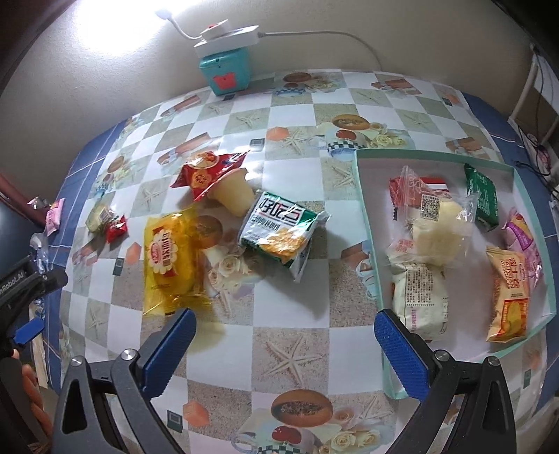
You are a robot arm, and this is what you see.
Question: Determine whether the white wrapped bun pack at pixel (419,297) is located at a distance greater than 200 mm from the camera.
Answer: No

Question: Which is nearer in depth, the red packet at pixel (415,183) or the red snack bag at pixel (206,173)?
Answer: red packet

Question: distance from camera to the pale yellow pudding cup at pixel (232,195)? Answer in millimeters.
Answer: 199

Question: how far behind the white-and-green packet at pixel (283,230), depth-wise, is the teal box at pixel (227,72)? Answer in millimeters.
Answer: 99

Question: How much further from the lens than the surface at (419,214) is the checkered tablecloth at pixel (296,335)? Answer in millimeters.
Answer: 38

Question: Please tell me the depth of the yellow crinkly snack pack at pixel (170,258) as seen from the camera. Answer in millimeters.
Answer: 170

